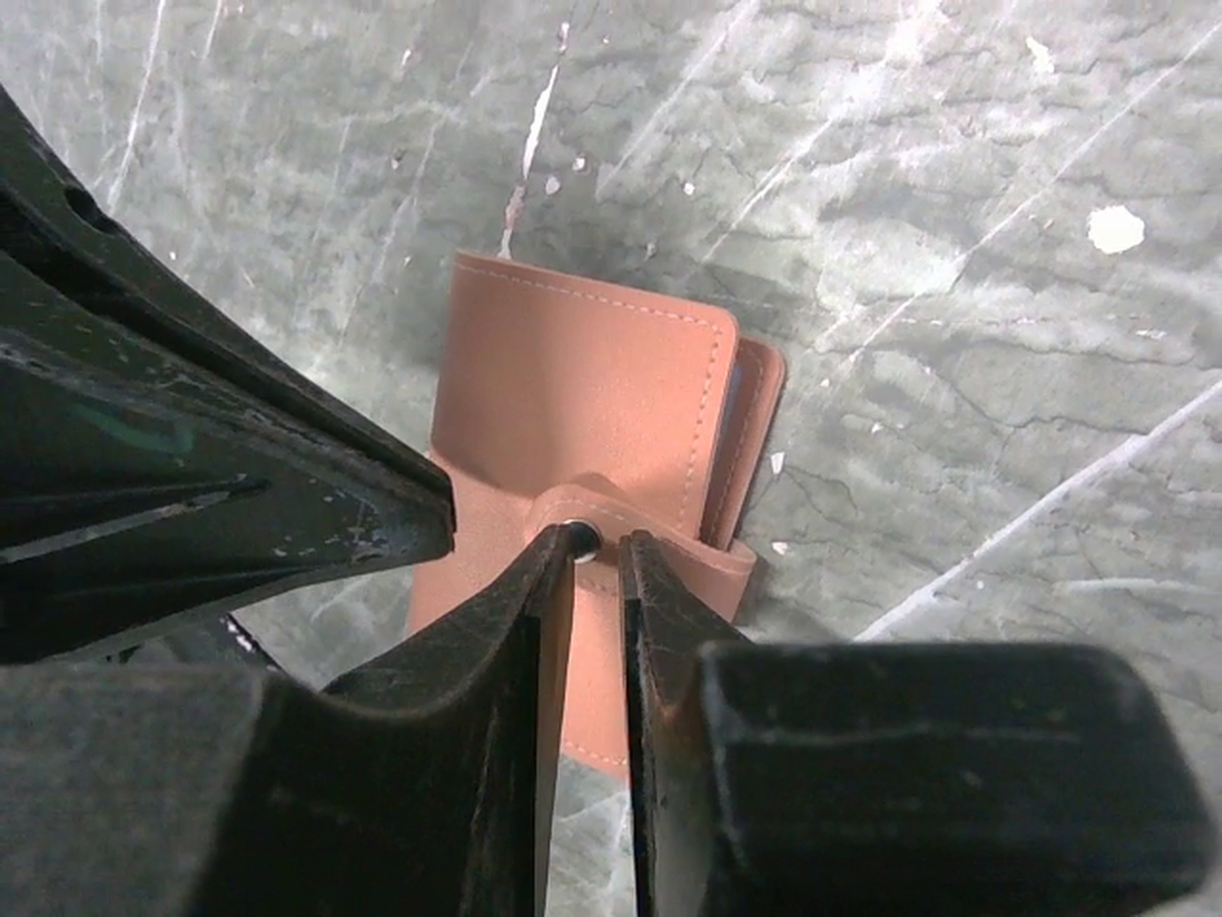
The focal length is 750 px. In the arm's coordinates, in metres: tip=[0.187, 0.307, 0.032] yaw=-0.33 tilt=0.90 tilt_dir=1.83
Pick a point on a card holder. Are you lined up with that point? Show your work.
Card holder: pixel (608, 405)
Going straight down, the gripper lands at: (612, 537)
Offset right in the image ≈ -0.004 m
Offset up in the image ≈ 0.026 m
Image right, in the arm's axes = (cos(yaw), sin(yaw)) = (cos(-0.33), sin(-0.33)) = (0.946, -0.324)
Image up, in the arm's axes = (-sin(yaw), cos(yaw)) = (0.324, 0.946)
Move = offset right * image right + offset up * image up = -0.004 * (0.946, -0.324) + 0.026 * (0.324, 0.946) = (0.005, 0.026) m
Target = tip + move = (0.187, 0.307) + (0.005, 0.026) = (0.192, 0.333) m
Length of the move = sqrt(0.005^2 + 0.026^2) = 0.026 m
Lined up (within 0.02 m)? 0.026 >= 0.02, so no
